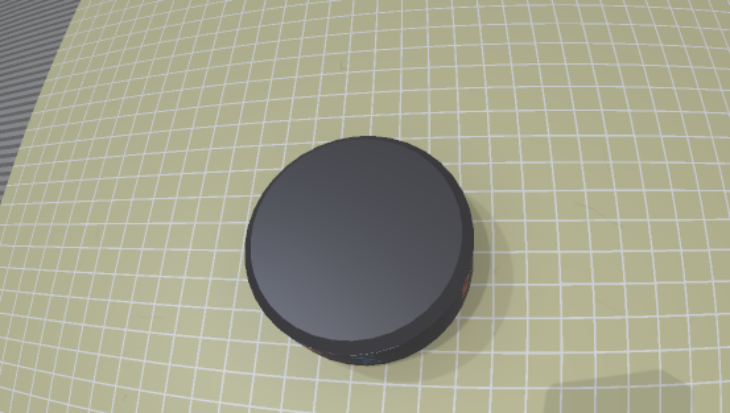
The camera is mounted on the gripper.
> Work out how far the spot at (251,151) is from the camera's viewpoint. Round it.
The estimated depth of the spot at (251,151) from the camera is 10 in.
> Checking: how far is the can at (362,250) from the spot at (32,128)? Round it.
The Euclidean distance from the can at (362,250) to the spot at (32,128) measures 10 in.
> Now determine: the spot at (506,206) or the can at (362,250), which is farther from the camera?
Of the spot at (506,206) and the can at (362,250), the one with the larger depth is the spot at (506,206).
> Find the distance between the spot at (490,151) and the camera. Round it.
Relative to the camera, the spot at (490,151) sits at a depth of 9 in.
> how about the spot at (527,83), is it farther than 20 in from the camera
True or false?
False.
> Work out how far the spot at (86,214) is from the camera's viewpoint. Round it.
The spot at (86,214) has a depth from the camera of 10 in.
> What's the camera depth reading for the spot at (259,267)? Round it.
The spot at (259,267) has a depth from the camera of 8 in.
